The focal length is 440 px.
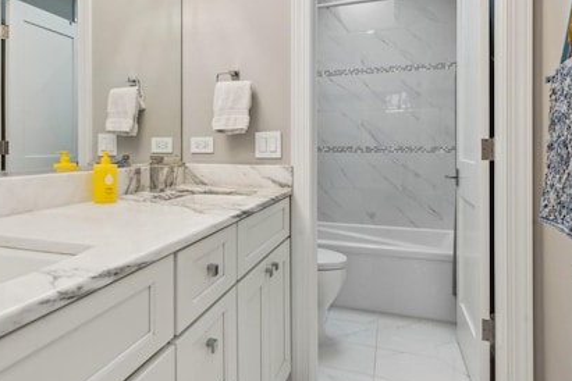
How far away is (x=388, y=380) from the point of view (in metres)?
2.07

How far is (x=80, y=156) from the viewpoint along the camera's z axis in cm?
143

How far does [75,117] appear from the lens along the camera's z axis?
4.60ft

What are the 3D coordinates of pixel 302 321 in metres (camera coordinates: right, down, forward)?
(0.06, 0.54, 1.88)

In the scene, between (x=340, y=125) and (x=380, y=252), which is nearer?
(x=380, y=252)

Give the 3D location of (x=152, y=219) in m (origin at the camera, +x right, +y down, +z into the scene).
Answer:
(-0.35, 0.07, 1.09)

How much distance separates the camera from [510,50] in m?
1.65

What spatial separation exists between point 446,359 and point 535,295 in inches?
28.0

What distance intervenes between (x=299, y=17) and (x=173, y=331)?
4.57ft

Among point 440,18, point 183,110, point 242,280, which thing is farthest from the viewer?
point 440,18

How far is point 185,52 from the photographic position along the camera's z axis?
1968 mm

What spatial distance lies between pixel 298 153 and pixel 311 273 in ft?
1.65

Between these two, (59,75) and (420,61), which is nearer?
(59,75)

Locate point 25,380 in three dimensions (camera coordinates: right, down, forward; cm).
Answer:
(-31, 22, 49)

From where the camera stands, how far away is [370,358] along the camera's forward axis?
7.44 feet

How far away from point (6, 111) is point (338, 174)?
2.80 metres

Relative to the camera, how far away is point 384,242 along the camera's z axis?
10.6 feet

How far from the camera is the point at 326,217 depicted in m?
3.70

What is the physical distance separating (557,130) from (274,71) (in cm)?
103

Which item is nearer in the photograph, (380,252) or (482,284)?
(482,284)

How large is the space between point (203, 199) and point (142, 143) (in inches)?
18.9

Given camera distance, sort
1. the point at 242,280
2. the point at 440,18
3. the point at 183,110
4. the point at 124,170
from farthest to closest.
the point at 440,18
the point at 183,110
the point at 124,170
the point at 242,280

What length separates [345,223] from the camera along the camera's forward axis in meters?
3.65
